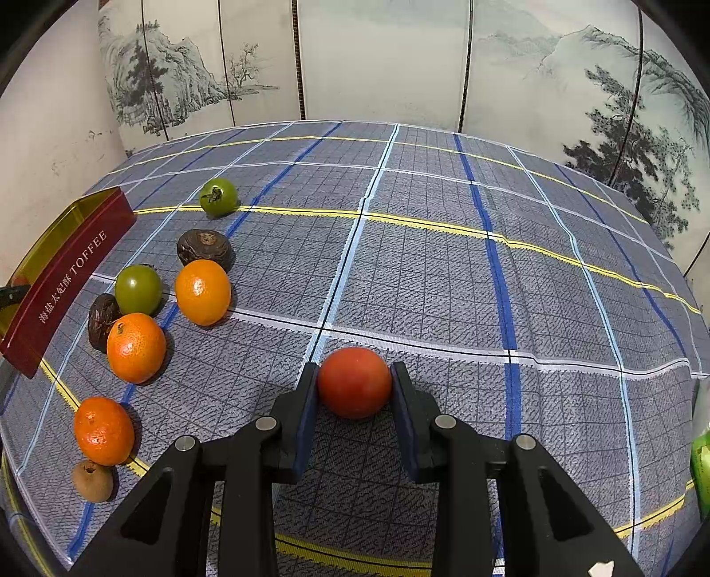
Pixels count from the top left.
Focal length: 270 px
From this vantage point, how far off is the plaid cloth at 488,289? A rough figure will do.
around 16 cm

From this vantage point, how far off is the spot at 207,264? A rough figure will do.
around 14 cm

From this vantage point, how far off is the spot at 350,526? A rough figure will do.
around 8 cm

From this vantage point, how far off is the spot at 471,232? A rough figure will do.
around 20 cm

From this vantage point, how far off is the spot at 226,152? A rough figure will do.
around 36 cm

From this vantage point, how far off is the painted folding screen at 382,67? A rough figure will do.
around 56 cm

